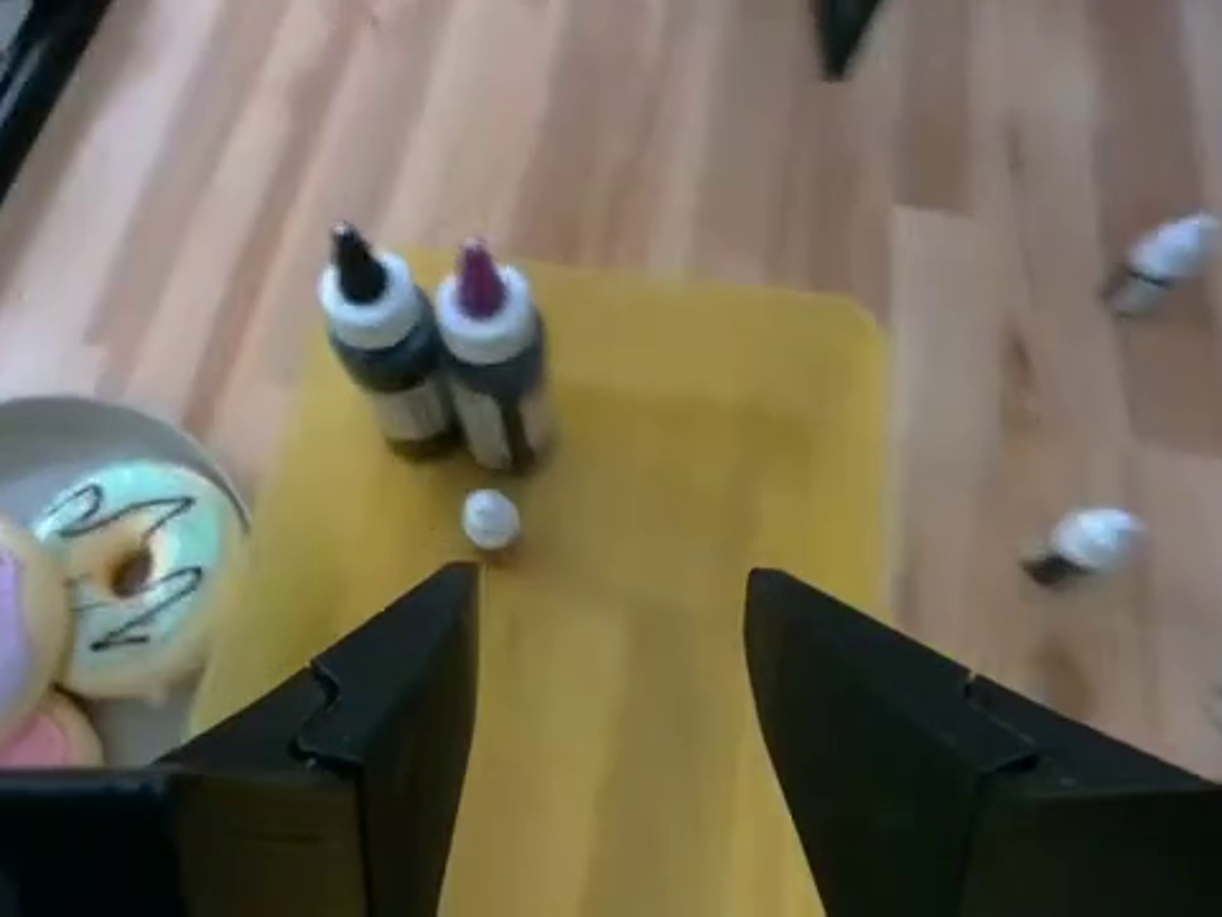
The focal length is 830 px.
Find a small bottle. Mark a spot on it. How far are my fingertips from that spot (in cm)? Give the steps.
Where the fingertips would meet: at (630, 611), depth ≈ 11.0 cm
Small bottle: at (487, 317), depth ≈ 23.5 cm
Forward = object depth − fingertip depth = 23.5 − 11.0 = 12.5 cm
Right of the fingertips ≈ -2.9 cm
Down from the fingertips ≈ -6.2 cm
Straight-line distance = √(forward² + right² + down²) = √(12.5² + (-2.9)² + (-6.2)²) = 14.3 cm
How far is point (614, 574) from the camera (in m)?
0.303
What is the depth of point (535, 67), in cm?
40.3
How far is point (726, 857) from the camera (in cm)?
26.5
